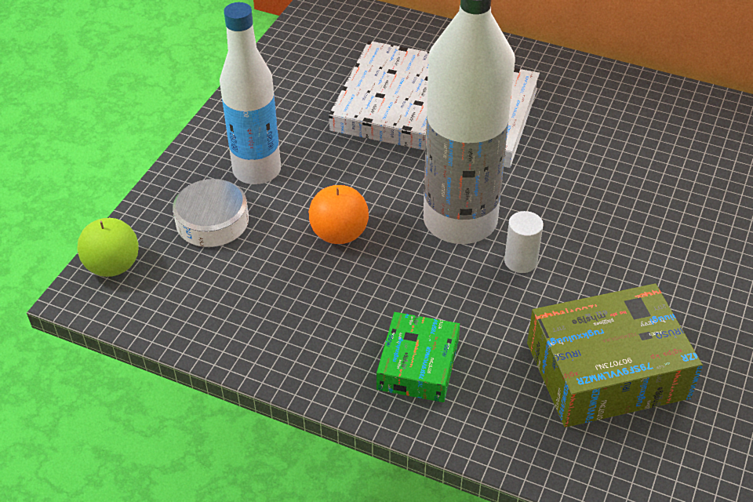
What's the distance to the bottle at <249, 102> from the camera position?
Around 122.2 cm

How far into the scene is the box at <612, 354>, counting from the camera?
Around 106.4 cm

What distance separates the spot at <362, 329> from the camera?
Around 116.2 cm

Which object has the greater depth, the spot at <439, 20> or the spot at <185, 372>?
The spot at <439, 20>

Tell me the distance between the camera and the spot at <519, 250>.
Around 118.8 cm

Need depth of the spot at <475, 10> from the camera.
Around 104.5 cm

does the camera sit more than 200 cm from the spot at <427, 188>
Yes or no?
No

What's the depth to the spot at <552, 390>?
Around 109.0 cm

